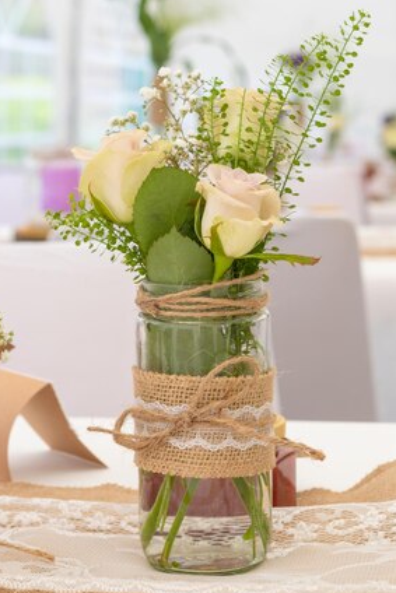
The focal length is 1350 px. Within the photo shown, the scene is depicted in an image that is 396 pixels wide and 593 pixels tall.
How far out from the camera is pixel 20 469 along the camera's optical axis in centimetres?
117

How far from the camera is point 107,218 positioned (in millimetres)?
833

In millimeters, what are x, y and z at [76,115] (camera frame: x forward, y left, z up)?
(8976, 814, 1211)

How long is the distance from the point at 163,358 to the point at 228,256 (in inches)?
3.2

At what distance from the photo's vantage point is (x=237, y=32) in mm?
11598

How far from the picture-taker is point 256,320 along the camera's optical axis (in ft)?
2.73

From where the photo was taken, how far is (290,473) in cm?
100

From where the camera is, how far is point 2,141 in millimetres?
7582

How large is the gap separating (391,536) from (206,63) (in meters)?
11.0

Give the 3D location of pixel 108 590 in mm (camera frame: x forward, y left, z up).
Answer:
(789, 52, -171)

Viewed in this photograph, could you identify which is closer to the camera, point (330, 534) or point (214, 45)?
point (330, 534)

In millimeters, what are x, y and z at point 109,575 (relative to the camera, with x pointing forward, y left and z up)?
(821, 53, -169)

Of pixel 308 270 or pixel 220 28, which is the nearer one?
pixel 308 270

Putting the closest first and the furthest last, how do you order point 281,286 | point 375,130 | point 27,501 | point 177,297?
1. point 177,297
2. point 27,501
3. point 281,286
4. point 375,130

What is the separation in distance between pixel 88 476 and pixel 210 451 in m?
0.35

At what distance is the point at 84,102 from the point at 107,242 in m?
8.51

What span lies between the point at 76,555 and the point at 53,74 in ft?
26.3

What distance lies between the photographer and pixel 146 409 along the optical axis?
2.73ft

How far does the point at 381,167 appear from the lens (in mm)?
6896

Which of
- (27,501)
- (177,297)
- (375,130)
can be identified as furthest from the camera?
(375,130)

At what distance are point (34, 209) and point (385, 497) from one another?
1.95m

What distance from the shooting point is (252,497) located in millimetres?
836

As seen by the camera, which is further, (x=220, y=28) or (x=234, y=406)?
(x=220, y=28)
